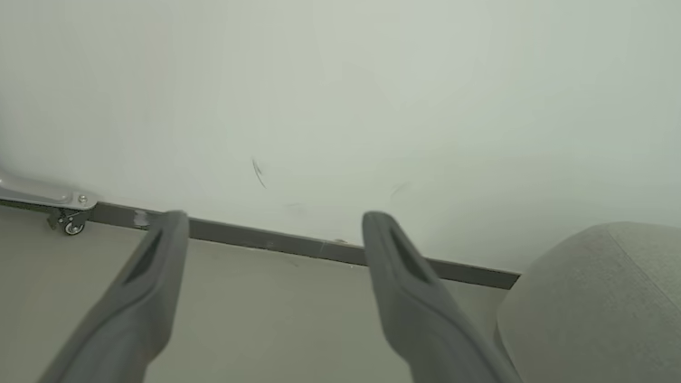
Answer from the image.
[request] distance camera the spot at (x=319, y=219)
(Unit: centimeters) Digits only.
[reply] 86.8
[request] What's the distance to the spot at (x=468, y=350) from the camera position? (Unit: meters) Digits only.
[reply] 0.071
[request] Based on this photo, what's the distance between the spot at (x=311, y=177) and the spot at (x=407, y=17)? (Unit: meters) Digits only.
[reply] 0.316
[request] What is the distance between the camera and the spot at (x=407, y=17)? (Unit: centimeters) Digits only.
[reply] 66.7
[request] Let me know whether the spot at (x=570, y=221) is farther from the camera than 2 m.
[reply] no
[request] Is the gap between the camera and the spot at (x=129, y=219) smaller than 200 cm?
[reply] yes
